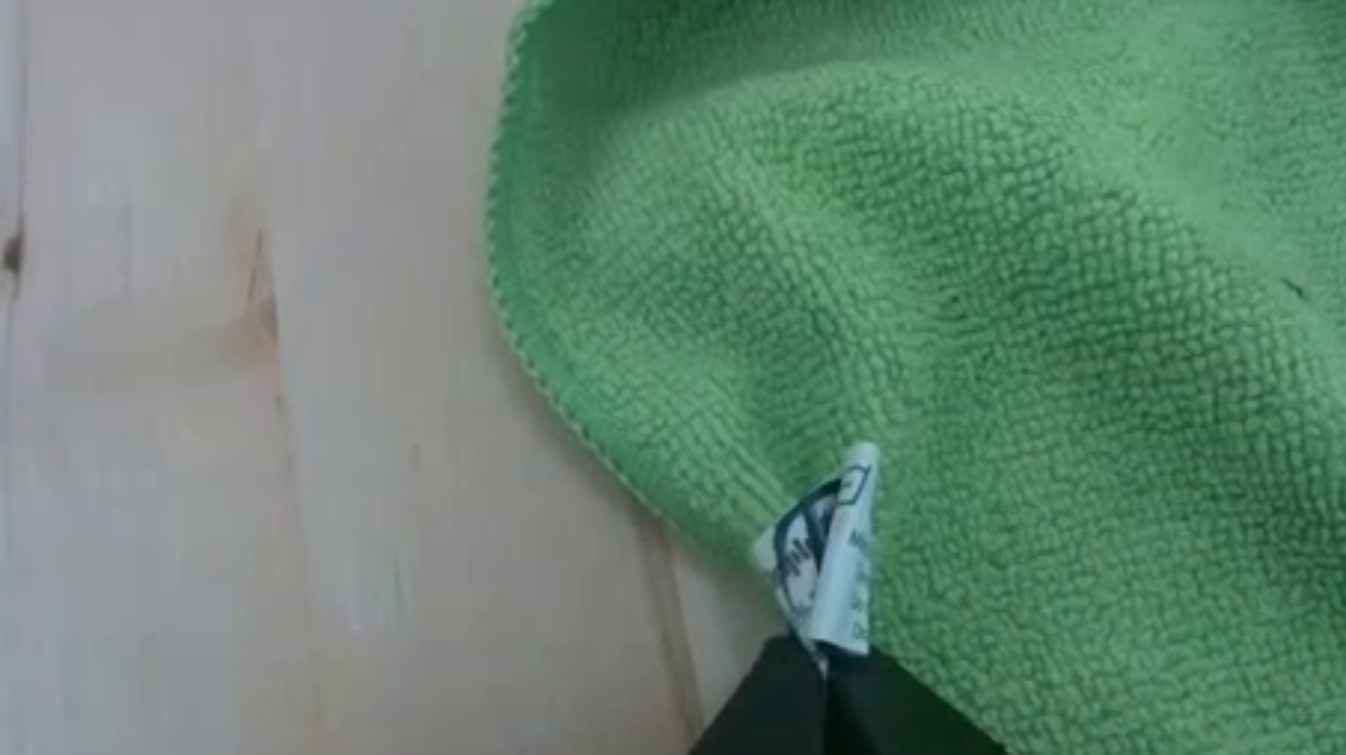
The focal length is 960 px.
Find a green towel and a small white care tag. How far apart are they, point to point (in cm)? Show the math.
Green towel: at (1163, 239), depth ≈ 10.7 cm
Small white care tag: at (812, 551), depth ≈ 10.7 cm
Difference in the image plane ≈ 5.3 cm
Depth difference = 10.7 - 10.7 = 0.0 cm
Total distance = √(difference in the image plane² + depth difference²) = √(5.3² + 0.0²) = 5.3 cm
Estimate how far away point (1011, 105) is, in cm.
11.2
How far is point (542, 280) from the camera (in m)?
0.120
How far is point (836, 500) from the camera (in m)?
0.109
